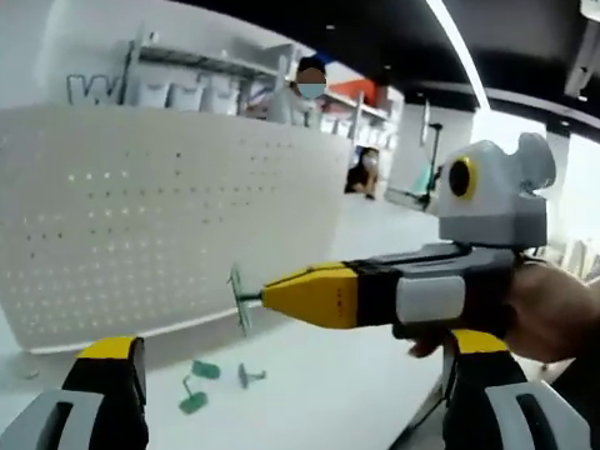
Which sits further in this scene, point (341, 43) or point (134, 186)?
point (341, 43)

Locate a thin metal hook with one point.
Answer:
(240, 298)

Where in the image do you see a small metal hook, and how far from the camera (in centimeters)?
[250, 376], 35.8 centimeters

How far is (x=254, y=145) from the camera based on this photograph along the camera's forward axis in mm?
418

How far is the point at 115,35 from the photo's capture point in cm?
160.1

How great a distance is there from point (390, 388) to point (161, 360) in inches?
14.69

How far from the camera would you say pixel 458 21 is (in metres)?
1.98

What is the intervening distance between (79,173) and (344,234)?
0.98 metres

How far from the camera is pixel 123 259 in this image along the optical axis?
321mm

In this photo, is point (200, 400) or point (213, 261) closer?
point (200, 400)

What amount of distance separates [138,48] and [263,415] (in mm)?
2314

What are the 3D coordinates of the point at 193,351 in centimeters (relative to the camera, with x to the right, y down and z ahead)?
(-17.5, 21.3, 38.1)

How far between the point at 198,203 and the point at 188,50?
216.1 cm

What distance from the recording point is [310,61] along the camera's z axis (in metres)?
1.53

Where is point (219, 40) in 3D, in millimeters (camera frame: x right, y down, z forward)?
(-899, -2077, 2379)

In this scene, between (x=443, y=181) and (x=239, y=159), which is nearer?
(x=443, y=181)

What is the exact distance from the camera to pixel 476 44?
229.0 cm

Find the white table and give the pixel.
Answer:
[311,389]

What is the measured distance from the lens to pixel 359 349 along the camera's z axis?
45.7cm

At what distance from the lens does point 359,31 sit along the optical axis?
270.5 centimetres

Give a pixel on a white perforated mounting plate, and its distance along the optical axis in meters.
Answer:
(149, 220), 0.335 meters
